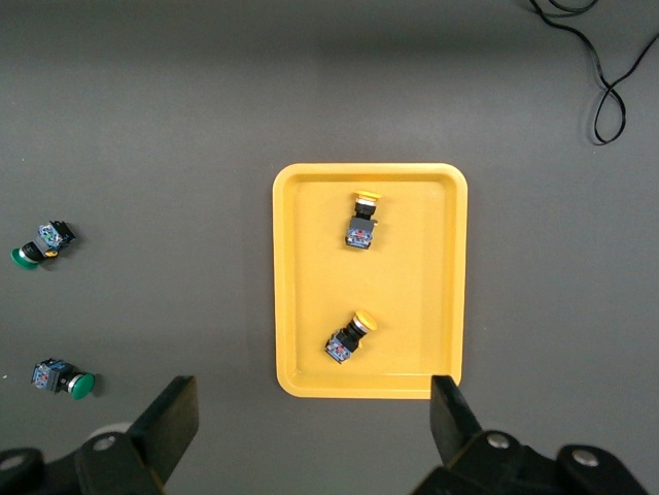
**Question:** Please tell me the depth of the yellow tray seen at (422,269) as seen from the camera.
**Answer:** about 57.6 centimetres

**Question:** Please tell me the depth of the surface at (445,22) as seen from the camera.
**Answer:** about 53.9 centimetres

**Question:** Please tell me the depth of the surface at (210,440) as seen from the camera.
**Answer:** about 62.3 centimetres

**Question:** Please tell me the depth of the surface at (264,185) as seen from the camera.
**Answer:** about 57.5 centimetres

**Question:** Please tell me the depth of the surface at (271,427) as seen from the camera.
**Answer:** about 61.6 centimetres

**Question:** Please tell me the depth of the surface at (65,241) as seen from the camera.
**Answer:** about 57.9 centimetres

